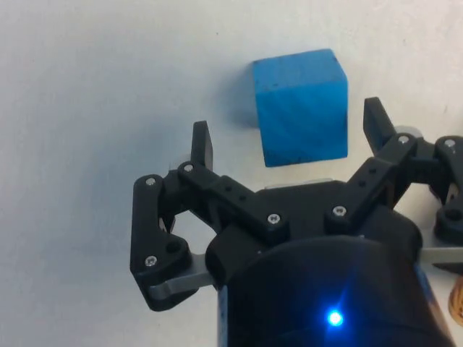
Question: Give me the width of the cube, please.
Answer: It's about 4.9 centimeters across.

Question: Give me the depth of the cube.
Answer: It's roughly 23.8 centimeters from the lens.

